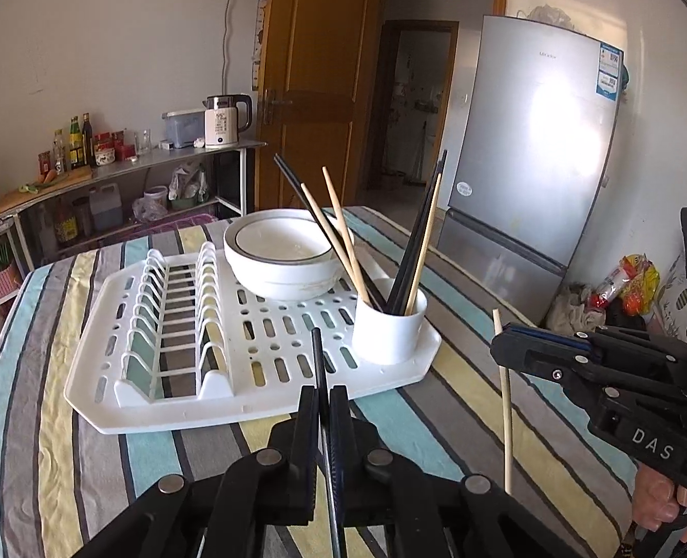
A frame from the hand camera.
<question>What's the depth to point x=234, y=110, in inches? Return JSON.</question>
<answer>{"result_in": 45}</answer>
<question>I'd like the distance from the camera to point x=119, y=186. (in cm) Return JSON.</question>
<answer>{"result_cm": 122}</answer>
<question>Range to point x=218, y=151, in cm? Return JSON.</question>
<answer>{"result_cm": 116}</answer>
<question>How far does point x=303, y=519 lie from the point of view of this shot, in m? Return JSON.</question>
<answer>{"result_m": 0.06}</answer>
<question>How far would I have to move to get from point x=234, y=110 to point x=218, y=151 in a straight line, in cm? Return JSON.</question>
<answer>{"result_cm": 20}</answer>
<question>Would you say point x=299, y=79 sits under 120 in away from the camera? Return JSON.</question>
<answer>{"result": true}</answer>
